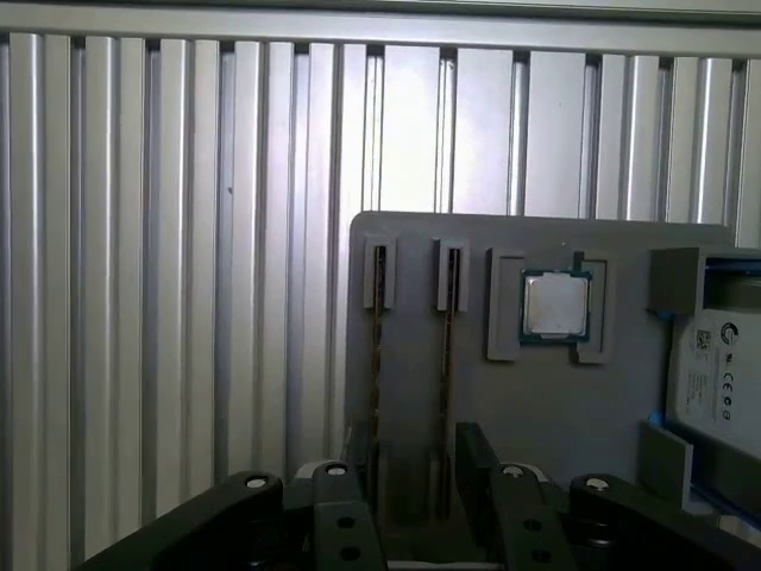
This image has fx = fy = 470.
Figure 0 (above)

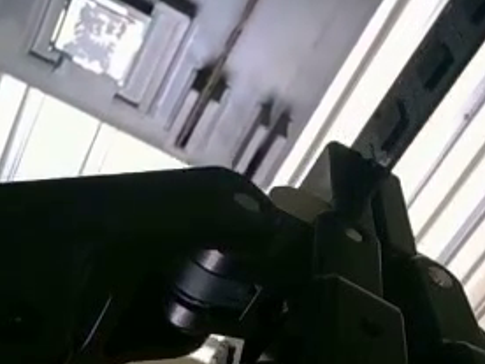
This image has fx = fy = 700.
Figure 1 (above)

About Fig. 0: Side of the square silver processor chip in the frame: right.
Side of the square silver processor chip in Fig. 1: left.
